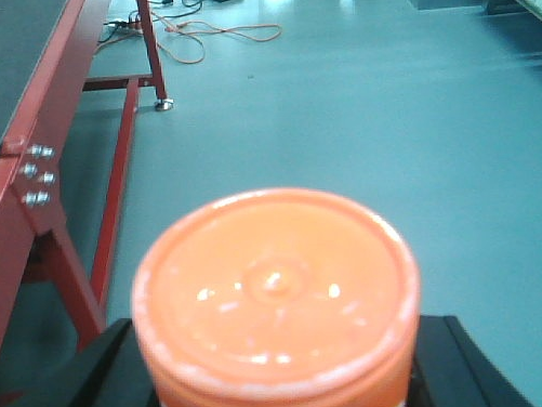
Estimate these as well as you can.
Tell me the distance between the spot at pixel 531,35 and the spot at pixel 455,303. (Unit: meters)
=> 1.668 m
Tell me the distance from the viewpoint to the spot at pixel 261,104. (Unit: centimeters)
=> 216.2 cm
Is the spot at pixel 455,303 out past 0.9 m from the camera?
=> yes
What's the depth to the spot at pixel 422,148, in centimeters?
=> 191.5 cm
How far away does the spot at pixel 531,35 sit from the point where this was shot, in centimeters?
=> 249.9 cm
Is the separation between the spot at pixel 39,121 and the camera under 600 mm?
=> no
